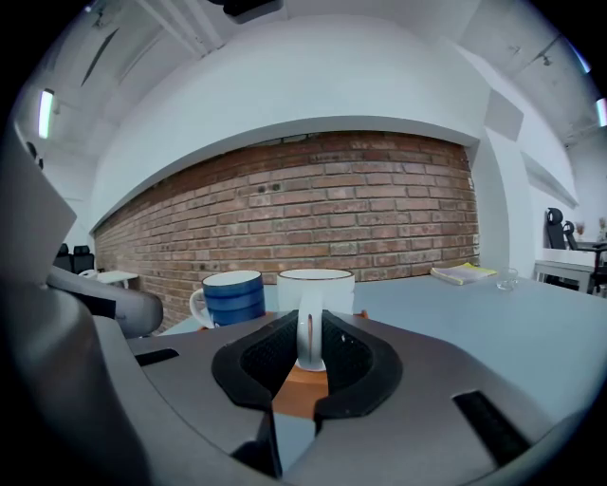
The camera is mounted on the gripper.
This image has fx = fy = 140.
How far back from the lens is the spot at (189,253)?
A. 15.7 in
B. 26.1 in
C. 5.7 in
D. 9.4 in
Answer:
B
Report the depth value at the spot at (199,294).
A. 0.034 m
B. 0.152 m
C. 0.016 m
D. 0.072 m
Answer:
B
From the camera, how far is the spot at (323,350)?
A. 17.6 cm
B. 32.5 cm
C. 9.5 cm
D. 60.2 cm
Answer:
C
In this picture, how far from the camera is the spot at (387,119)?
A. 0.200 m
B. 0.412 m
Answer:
B
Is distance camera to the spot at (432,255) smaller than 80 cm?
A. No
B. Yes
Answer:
B
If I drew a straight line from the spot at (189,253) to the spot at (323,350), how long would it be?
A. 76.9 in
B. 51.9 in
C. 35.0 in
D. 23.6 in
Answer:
C
